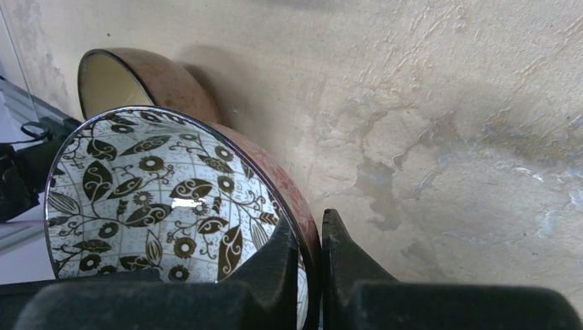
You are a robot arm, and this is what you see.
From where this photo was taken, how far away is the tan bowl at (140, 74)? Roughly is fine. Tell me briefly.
I'd estimate 23 centimetres.
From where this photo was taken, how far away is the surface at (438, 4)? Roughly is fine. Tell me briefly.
I'd estimate 16 centimetres.
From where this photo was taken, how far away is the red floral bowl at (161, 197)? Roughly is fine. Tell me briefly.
I'd estimate 17 centimetres.
